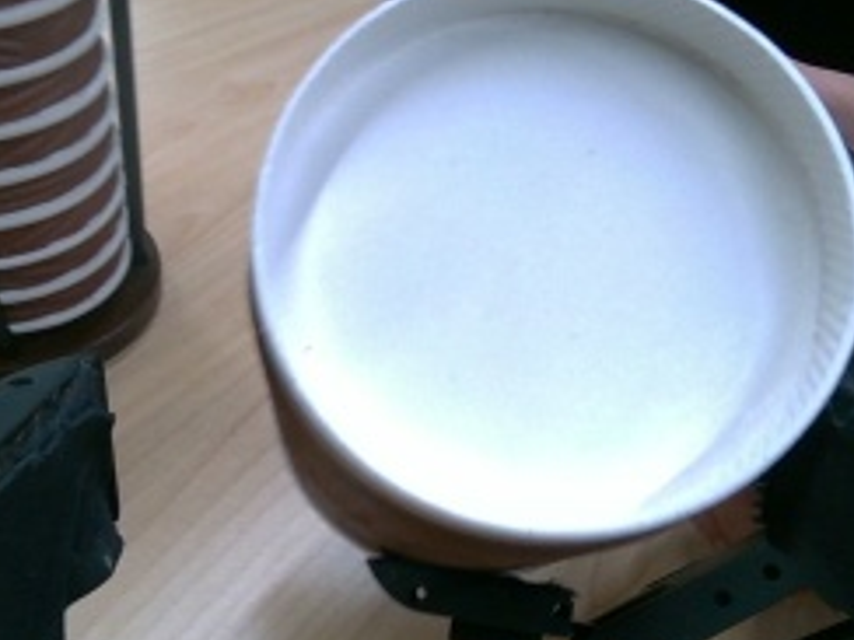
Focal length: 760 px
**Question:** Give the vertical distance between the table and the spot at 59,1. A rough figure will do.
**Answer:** Its height is 0.12 meters.

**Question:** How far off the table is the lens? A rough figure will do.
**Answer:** It's 0.20 meters up.

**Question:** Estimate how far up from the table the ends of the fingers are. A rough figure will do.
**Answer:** I'd estimate 0.12 meters.

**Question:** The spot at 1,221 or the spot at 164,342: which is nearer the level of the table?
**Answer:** The spot at 164,342 is lower.

